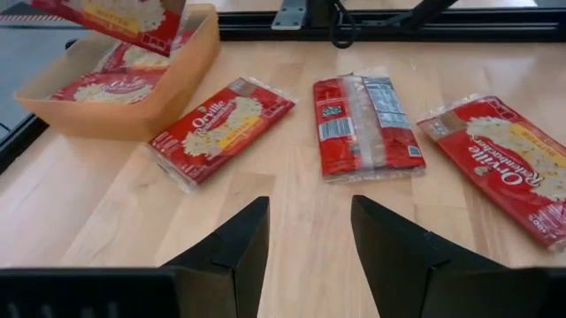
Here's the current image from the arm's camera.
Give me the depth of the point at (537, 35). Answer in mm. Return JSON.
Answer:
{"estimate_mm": 413}
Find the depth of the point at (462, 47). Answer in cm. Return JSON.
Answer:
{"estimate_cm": 42.8}
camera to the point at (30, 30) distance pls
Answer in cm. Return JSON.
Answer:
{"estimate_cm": 276.6}
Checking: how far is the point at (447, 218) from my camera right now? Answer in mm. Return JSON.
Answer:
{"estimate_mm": 262}
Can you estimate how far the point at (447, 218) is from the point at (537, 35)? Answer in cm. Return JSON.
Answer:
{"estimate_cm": 35.5}
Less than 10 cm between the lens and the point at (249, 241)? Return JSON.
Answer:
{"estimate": true}
